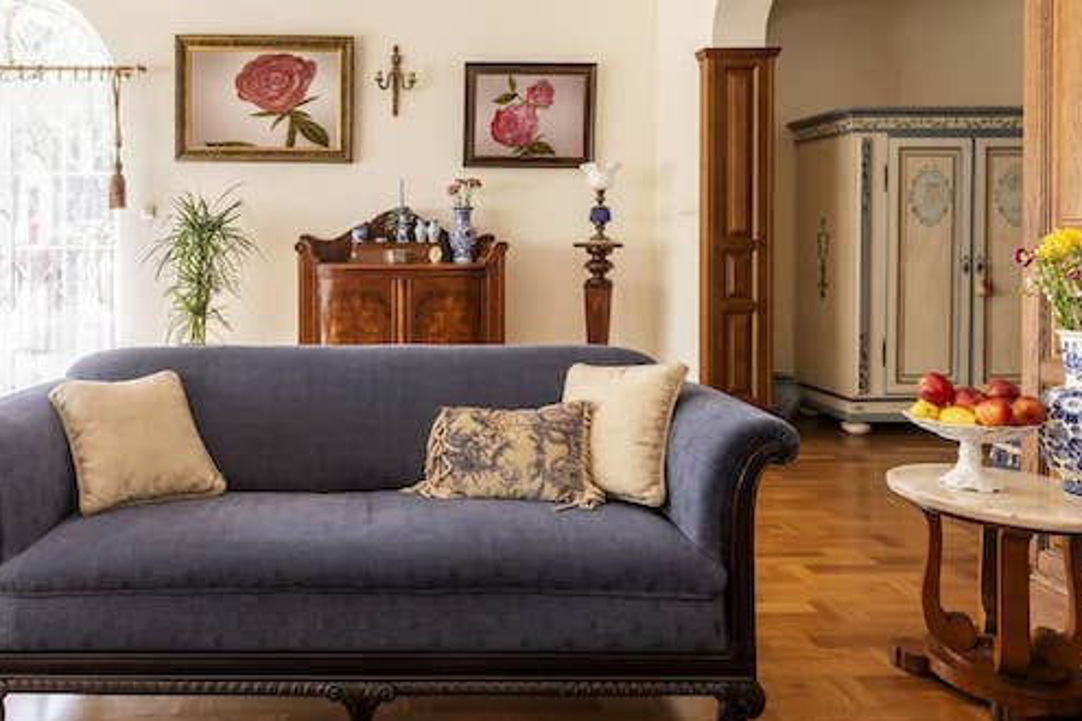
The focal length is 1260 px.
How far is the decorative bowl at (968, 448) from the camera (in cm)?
283.4
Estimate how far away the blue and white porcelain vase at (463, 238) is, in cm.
714.5
